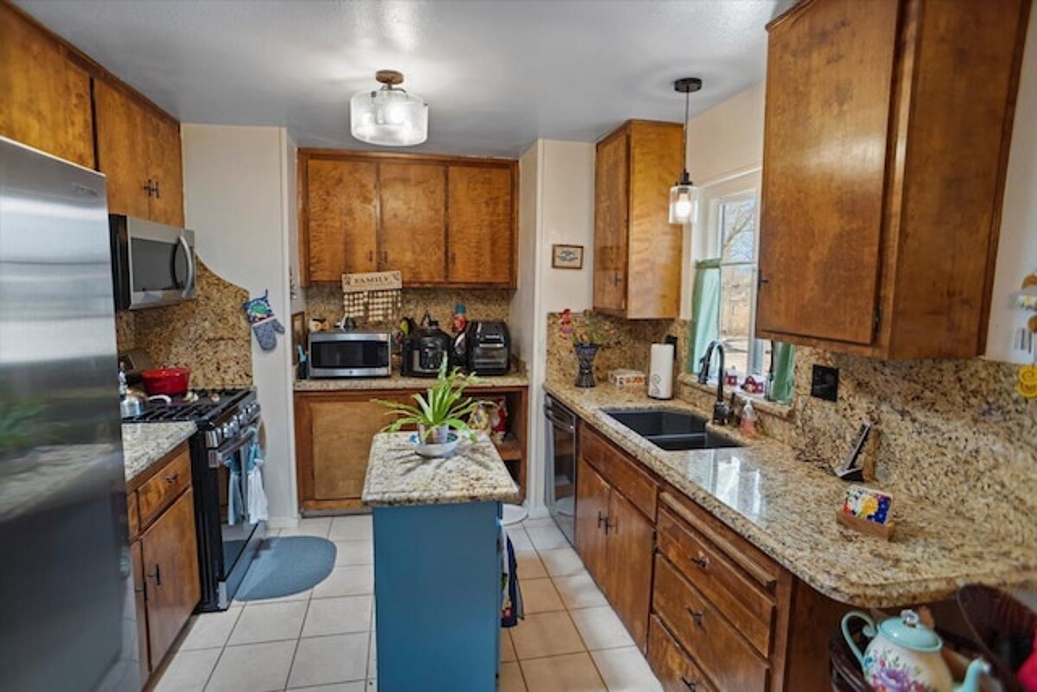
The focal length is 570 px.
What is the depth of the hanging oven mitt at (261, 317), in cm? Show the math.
Edge pixels: (249, 299), (274, 349)
Physical size ≈ 32.1 cm
Size in the image = √((274 - 249)² + (349 - 299)²) = 56 px
Depth = focal length × physical size / size in the image = 570 × 32.1 / 56 = 326.7 cm
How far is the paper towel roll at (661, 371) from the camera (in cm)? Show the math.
Edge pixels: (662, 343), (659, 399)
Physical size ≈ 30.3 cm
Size in the image = √((662 - 659)² + (399 - 343)²) = 56 px
Depth = focal length × physical size / size in the image = 570 × 30.3 / 56 = 308.4 cm
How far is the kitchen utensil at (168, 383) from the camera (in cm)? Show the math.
Edge pixels: (142, 381), (190, 381)
Physical size ≈ 24.6 cm
Size in the image = 190 - 142 = 48 px
Depth = focal length × physical size / size in the image = 570 × 24.6 / 48 = 292.1 cm
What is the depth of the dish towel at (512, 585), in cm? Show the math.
Edge pixels: (508, 532), (505, 627)
Physical size ≈ 36.9 cm
Size in the image = √((508 - 505)² + (627 - 532)²) = 95 px
Depth = focal length × physical size / size in the image = 570 × 36.9 / 95 = 221.4 cm
